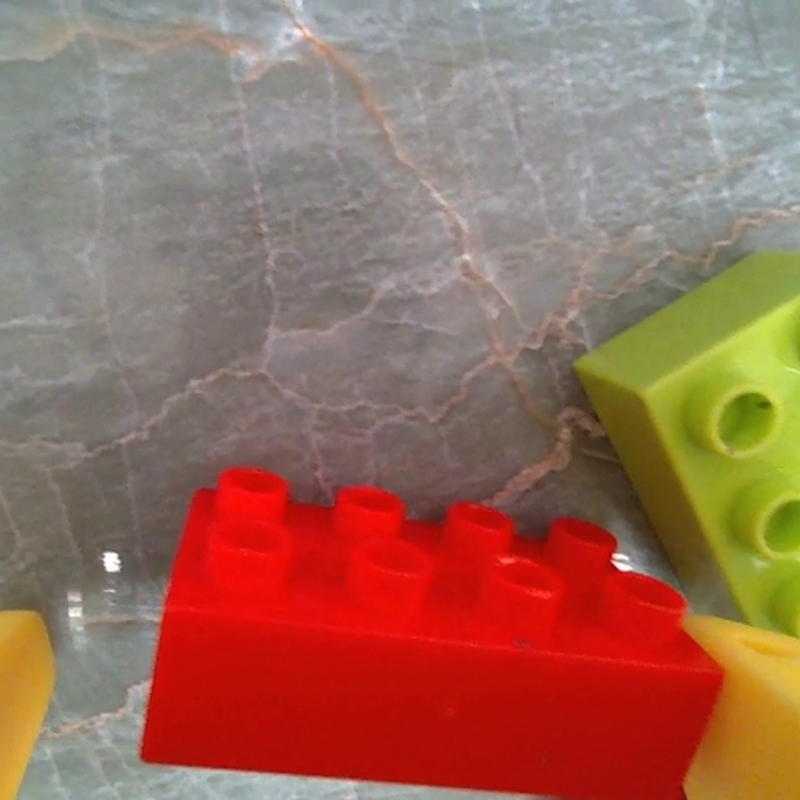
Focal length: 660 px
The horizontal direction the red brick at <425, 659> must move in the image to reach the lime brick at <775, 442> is right.
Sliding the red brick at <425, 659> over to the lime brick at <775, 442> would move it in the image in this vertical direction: up.
